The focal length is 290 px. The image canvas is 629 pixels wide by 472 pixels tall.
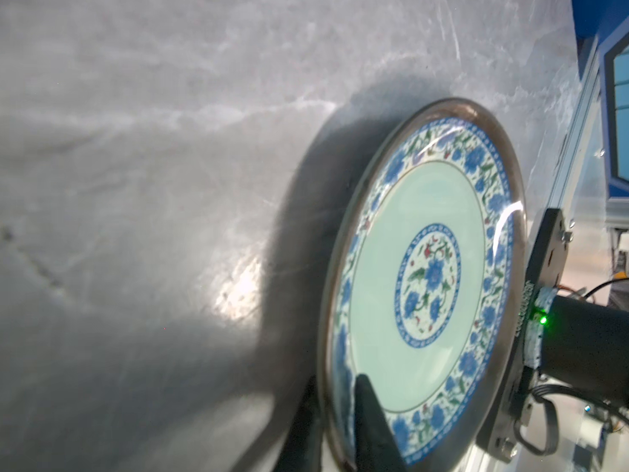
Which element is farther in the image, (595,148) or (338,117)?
(595,148)

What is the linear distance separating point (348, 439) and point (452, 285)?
8.6 centimetres

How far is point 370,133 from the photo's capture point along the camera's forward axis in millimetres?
101

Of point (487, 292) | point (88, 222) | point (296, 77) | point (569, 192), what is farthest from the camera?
point (569, 192)

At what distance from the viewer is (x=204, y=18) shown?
0.067 m

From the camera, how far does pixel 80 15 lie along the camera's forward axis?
0.056 meters

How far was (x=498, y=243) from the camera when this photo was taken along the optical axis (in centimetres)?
15.3

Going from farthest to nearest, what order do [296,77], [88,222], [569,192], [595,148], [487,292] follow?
[595,148] > [569,192] > [487,292] > [296,77] > [88,222]

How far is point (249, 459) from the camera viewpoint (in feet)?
0.288

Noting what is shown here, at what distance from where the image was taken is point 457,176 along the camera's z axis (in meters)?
0.123

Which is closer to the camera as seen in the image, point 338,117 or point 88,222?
point 88,222

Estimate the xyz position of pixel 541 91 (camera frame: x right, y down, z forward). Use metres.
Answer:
(0.173, -0.102, 0.199)

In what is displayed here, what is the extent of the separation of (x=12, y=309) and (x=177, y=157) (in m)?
0.038

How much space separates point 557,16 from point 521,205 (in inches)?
6.75

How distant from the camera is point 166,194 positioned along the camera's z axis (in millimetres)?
67

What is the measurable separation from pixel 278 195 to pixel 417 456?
12.3 cm

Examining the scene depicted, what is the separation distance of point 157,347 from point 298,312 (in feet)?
0.124

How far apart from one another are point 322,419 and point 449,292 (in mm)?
92

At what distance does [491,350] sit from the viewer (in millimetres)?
160

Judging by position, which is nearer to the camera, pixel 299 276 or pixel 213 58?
pixel 213 58

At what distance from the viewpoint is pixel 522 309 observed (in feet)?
0.697

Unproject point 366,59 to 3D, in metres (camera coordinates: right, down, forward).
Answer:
(0.018, -0.057, 0.096)

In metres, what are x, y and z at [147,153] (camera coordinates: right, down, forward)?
(-0.035, -0.017, 0.064)
